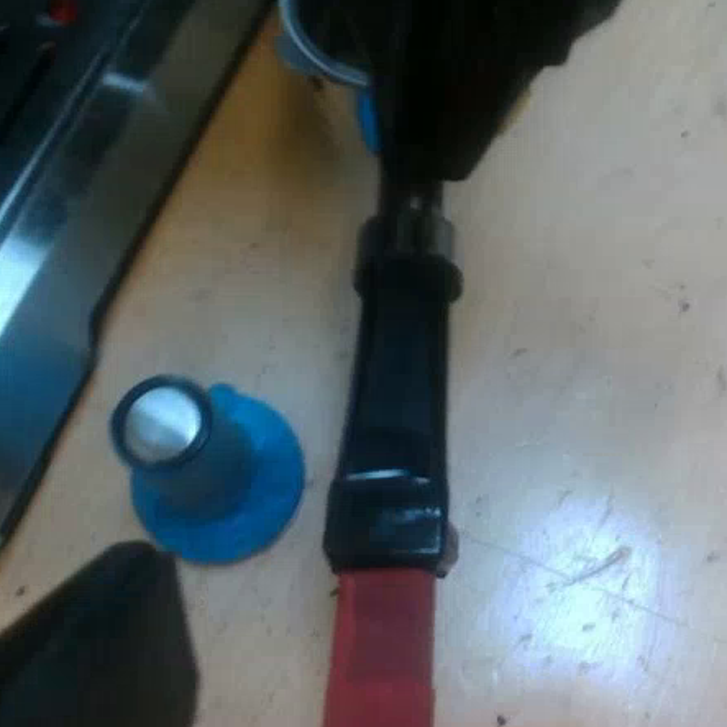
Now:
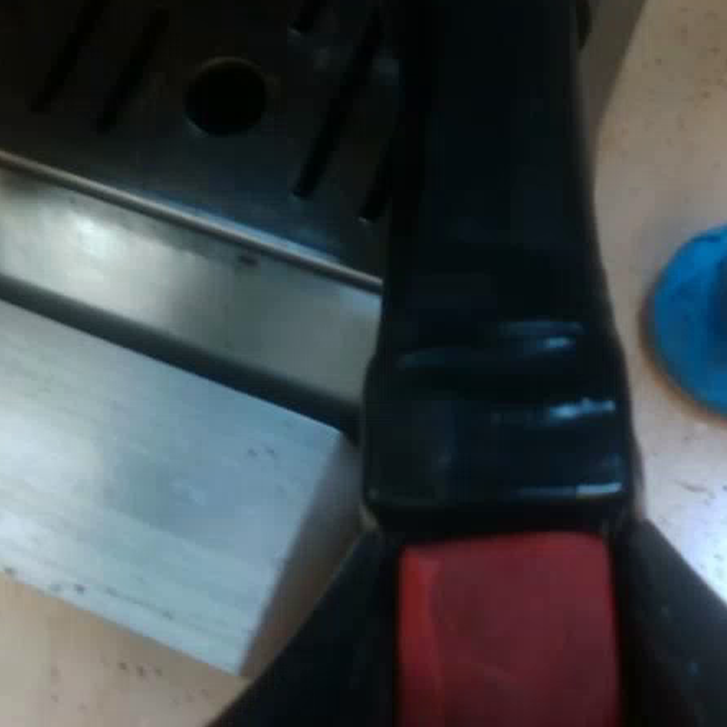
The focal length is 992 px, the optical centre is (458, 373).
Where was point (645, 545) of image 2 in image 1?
on the gripper
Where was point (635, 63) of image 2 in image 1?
[171, 241]
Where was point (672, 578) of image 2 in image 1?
on the gripper
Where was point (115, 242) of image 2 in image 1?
out of view
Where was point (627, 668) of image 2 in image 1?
on the gripper
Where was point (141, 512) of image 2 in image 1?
out of view
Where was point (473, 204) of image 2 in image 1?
out of view
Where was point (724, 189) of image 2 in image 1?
[226, 357]
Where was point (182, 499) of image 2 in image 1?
out of view
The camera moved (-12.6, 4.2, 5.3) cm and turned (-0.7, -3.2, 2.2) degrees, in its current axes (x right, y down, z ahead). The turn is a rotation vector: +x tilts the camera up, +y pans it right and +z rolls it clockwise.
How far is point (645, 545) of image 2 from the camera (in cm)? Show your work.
Same point in image 1: it moves with the camera, so can't triangulate
Estimated depth ≈ 10.7 cm
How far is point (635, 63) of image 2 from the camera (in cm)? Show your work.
Same point in image 1: (171, 241)
Lens distortion: small
With the camera's turn undone = (171, 241) rotated by (0.7, 3.2, -2.2) degrees = (225, 241)
Shift in x = 225 - 635 = -410 px
Pixels from centre = 225 - 458 = -233 px
Depth = (focal length · move right - pixels from centre · move ahead) / shift = (992 · (-12.6) - (-233) · 5.3) / (-410) = (-12499.2 - (-1234.9)) / (-410) = -11264.3 / (-410) = 27.5 cm
